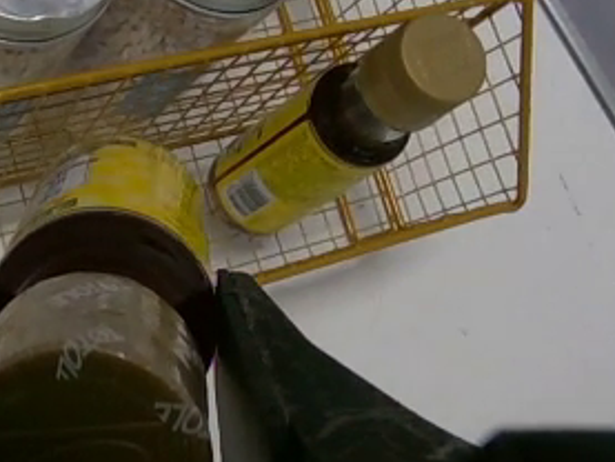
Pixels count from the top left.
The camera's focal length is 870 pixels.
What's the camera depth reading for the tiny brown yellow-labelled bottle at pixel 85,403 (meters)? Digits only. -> 0.086
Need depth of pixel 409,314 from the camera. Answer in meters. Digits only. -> 0.461
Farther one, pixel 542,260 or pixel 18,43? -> pixel 542,260
